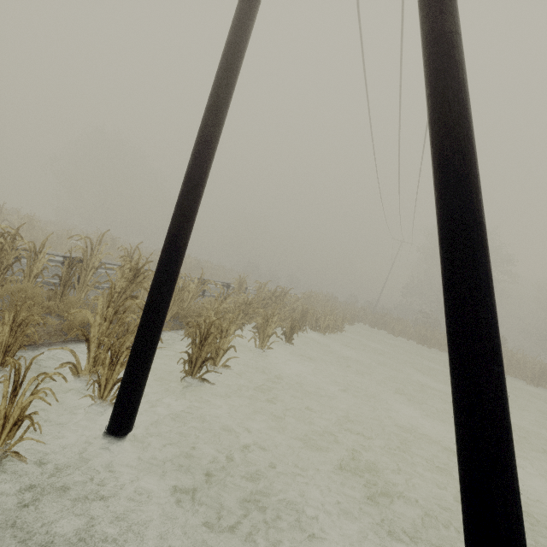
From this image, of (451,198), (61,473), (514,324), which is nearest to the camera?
(451,198)

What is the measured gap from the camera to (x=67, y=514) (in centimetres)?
262

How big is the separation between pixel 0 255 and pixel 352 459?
728cm

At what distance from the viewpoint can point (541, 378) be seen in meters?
17.6

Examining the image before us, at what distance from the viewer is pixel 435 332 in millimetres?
23094

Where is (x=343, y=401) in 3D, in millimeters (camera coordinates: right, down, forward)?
(1981, 3633, 7777)

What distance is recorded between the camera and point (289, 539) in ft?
10.00

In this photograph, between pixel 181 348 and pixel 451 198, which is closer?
pixel 451 198

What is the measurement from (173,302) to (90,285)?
6.92ft

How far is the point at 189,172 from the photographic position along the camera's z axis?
3209 millimetres

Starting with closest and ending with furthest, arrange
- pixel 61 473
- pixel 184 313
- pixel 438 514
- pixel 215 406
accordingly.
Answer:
pixel 61 473 → pixel 438 514 → pixel 215 406 → pixel 184 313

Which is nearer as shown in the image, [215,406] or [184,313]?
[215,406]

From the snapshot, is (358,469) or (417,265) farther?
(417,265)

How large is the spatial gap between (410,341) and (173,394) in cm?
2521

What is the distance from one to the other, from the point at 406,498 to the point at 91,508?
4.42 m

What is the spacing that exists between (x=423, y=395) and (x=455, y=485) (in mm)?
6145

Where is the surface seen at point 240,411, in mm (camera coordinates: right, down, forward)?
(-663, 2780, 5508)

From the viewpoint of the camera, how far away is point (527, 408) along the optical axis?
1351 centimetres

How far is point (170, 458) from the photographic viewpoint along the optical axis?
146 inches

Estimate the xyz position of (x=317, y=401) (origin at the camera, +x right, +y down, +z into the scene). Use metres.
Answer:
(1.17, 3.40, 7.27)

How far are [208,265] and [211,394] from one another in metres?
25.2
